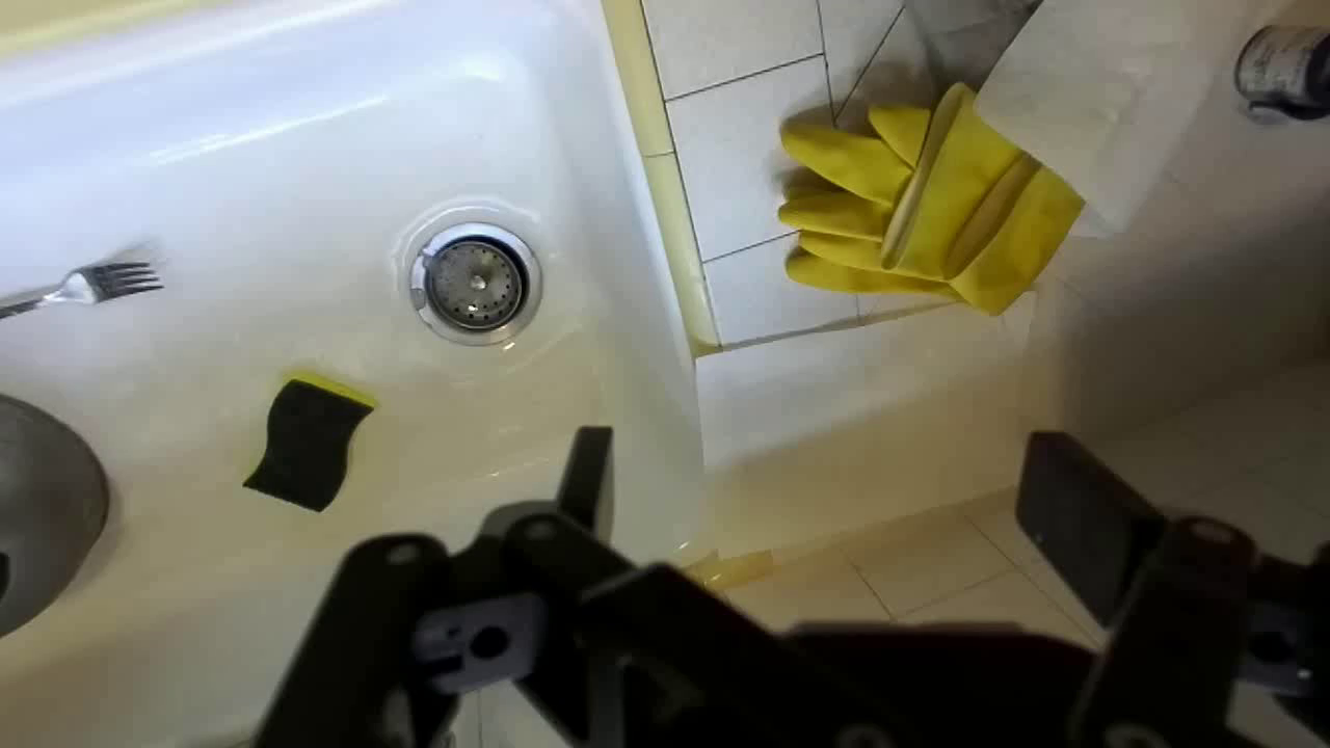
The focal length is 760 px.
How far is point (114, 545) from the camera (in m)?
0.67
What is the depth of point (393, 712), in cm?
8.2
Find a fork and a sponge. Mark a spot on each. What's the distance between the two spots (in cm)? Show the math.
Fork: at (108, 282), depth ≈ 58.4 cm
Sponge: at (320, 408), depth ≈ 65.3 cm
Difference across the image ≈ 16.4 cm
Depth difference = 65.3 - 58.4 = 6.9 cm
Distance = sqrt(difference across the image^2 + depth difference^2) = sqrt(16.4^2 + 6.9^2) = 17.8 cm
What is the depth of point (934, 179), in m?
0.50
